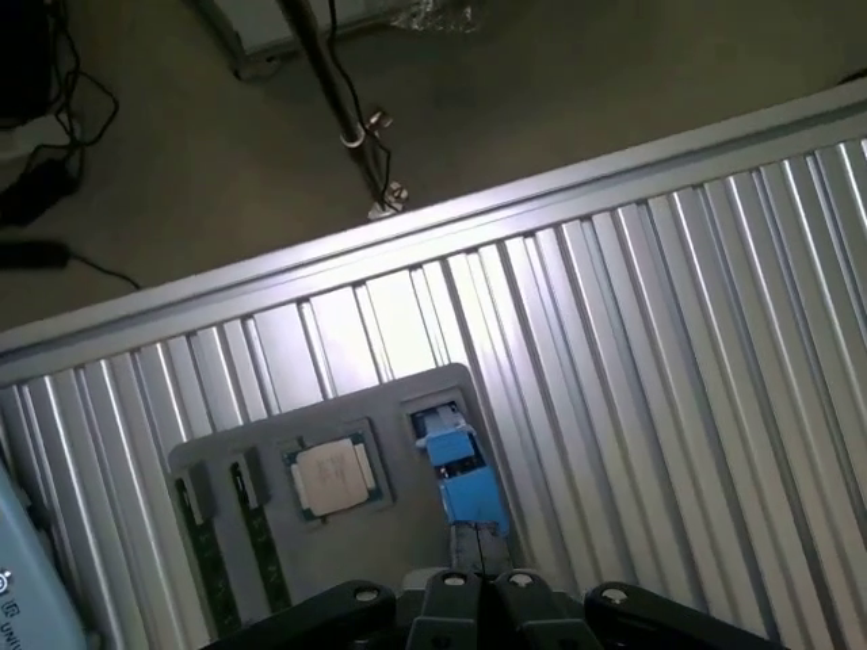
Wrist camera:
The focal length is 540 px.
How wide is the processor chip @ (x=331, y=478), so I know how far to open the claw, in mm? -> 49mm
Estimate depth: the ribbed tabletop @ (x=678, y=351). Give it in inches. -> 13.9in
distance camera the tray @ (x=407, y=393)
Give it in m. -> 0.348m
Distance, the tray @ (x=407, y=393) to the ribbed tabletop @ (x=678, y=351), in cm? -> 18.2cm
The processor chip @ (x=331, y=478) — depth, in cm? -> 33.1cm
